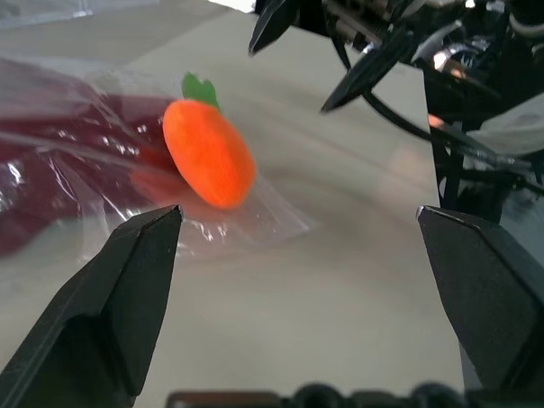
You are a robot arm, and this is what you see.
3D distance between the spot at (54, 141) and the spot at (8, 209): 1.6 inches.
real distance the spot at (32, 240) to the spot at (443, 235): 8.2 inches.
range offset the spot at (302, 208) behind the spot at (54, 141): 3.9 inches.
